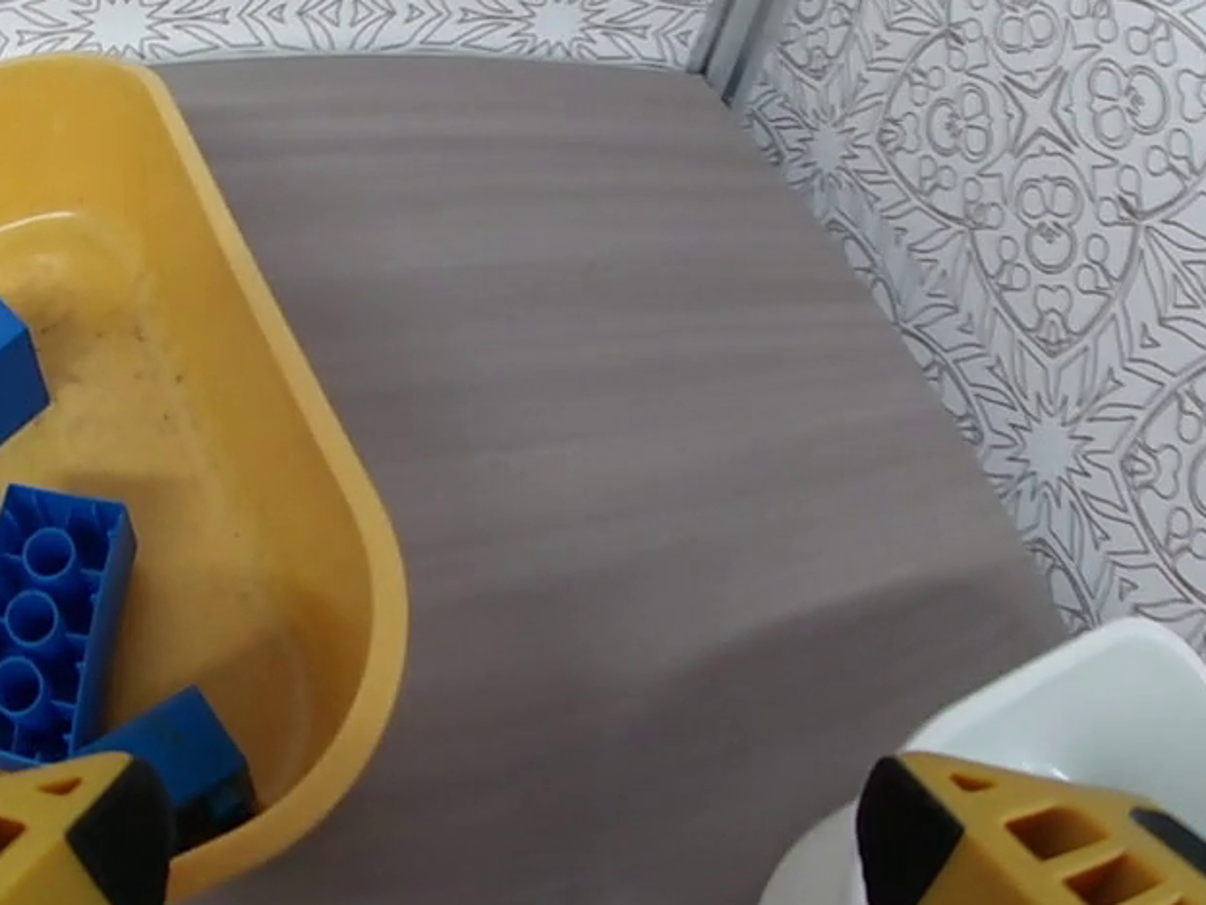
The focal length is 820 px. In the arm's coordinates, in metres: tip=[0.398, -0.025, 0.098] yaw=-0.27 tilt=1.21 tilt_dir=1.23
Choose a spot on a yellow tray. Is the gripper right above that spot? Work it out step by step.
Yellow tray: pixel (314, 478)
Going straight down, the gripper lands at: (470, 902)
Gap right in the picture: about -0.038 m
Gap up in the picture: about 0.064 m
Picture right, in the arm's axes = (cos(yaw), sin(yaw)) = (cos(-0.27), sin(-0.27)) = (0.964, -0.267)
Picture up, in the arm's axes = (-sin(yaw), cos(yaw)) = (0.267, 0.964)
Move = gap right * picture right + gap up * picture up = -0.038 * (0.964, -0.267) + 0.064 * (0.267, 0.964) = (-0.020, 0.072) m
Target = tip + move = (0.398, -0.025) + (-0.020, 0.072) = (0.378, 0.047) m
Length of the move = sqrt((-0.020)^2 + 0.072^2) = 0.075 m
Lined up (within 0.02 m)? 0.075 >= 0.02, so no
